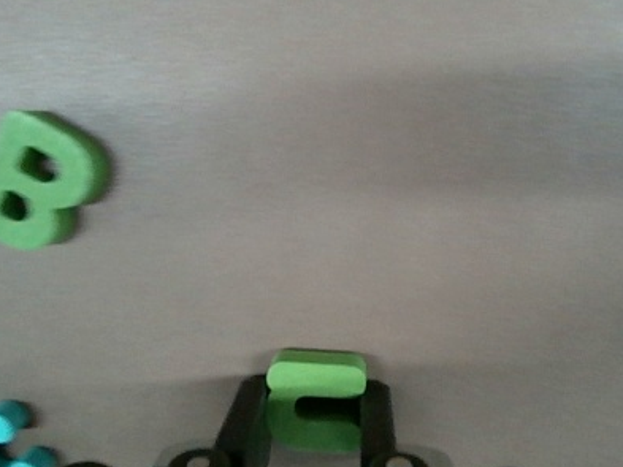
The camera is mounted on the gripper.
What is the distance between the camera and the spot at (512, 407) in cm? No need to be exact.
16 cm

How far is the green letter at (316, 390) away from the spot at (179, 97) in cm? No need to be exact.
8 cm

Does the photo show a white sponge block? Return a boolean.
false

